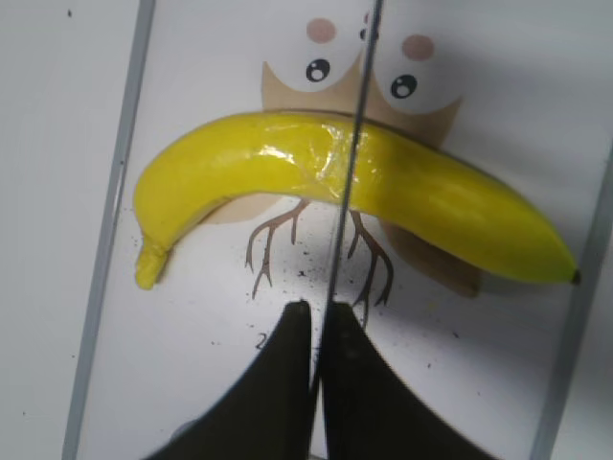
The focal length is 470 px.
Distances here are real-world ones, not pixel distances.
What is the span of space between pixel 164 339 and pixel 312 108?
0.443 ft

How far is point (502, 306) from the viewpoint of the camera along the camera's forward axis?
0.669 ft

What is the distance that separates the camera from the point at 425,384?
213 mm

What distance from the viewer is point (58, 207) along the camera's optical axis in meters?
0.248

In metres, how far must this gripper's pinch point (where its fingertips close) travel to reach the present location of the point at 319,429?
0.126

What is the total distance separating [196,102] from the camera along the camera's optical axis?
22.4 cm

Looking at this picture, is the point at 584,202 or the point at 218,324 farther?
the point at 218,324

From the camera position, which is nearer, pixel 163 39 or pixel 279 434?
pixel 279 434

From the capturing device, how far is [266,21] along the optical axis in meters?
0.214

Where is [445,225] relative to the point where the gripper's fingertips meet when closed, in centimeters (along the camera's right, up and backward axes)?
(4.9, 2.9, -5.7)

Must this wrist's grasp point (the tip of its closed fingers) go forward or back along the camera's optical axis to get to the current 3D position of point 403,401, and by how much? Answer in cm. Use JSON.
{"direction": "back", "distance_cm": 4.4}

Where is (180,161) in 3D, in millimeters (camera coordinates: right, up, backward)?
(-53, 23, -195)

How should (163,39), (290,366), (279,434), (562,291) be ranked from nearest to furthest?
(279,434) → (290,366) → (562,291) → (163,39)

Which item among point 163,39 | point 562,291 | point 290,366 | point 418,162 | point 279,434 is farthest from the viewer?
point 163,39

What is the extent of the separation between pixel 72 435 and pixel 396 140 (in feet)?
0.744

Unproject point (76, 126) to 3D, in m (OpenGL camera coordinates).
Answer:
(-0.119, 0.046, -0.242)

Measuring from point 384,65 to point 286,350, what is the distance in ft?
0.491

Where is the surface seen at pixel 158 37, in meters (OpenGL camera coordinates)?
(-0.072, 0.085, -0.225)

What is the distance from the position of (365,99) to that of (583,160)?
9.3 centimetres

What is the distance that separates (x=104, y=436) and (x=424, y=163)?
0.214 metres

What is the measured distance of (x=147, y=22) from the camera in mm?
225

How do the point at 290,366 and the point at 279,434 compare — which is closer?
the point at 279,434

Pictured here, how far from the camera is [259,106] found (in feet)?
0.713

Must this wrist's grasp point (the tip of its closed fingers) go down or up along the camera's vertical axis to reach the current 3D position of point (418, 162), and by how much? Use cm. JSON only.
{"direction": "up", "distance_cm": 5.3}

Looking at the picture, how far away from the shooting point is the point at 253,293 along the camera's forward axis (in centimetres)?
22.5

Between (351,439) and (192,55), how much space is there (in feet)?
0.652

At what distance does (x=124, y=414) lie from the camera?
0.802ft
